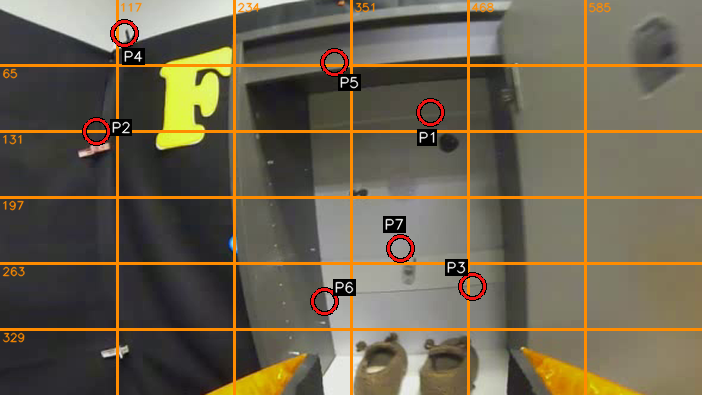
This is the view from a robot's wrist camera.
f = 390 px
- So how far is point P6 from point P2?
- Around 0.914 m.
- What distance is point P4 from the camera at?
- Around 1.106 m.
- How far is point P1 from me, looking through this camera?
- Around 0.700 m.
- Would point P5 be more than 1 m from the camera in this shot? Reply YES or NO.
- NO.
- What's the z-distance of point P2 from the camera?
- Around 1.002 m.
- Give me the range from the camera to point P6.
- Around 0.709 m.
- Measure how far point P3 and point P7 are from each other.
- Around 0.155 m.
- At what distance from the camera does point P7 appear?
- Around 0.704 m.
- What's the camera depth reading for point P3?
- Around 0.668 m.
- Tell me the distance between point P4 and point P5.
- Around 1.159 m.
